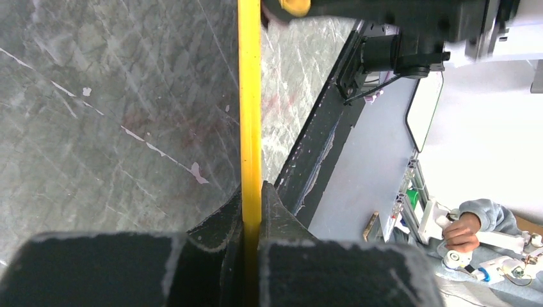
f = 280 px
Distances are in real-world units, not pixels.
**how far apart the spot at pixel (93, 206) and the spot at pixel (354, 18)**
Approx. 252 mm.

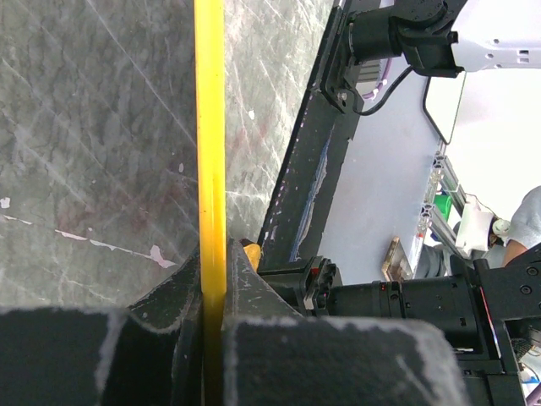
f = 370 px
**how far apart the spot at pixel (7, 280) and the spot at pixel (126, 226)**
Approx. 92 mm.

